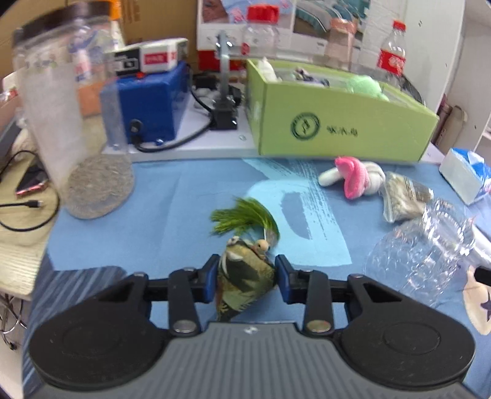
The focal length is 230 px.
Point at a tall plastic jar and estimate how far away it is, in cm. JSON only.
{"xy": [71, 123], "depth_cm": 12.8}
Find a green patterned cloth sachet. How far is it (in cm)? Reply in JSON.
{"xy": [242, 285], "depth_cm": 11.8}
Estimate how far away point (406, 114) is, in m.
0.24
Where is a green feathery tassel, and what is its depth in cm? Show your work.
Position in the image: (245, 216)
Endpoints: (213, 211), (277, 227)
Size in pixels = sqrt((277 - 213)^2 + (227 - 211)^2) = 66 px
Physical size: about 6.2 cm
Distance = focal length * physical size / size in pixels = 230 * 6.2 / 66 = 21.6 cm
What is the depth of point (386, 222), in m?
0.23
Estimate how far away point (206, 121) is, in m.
0.32
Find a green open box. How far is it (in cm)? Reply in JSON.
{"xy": [338, 123], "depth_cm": 24.4}
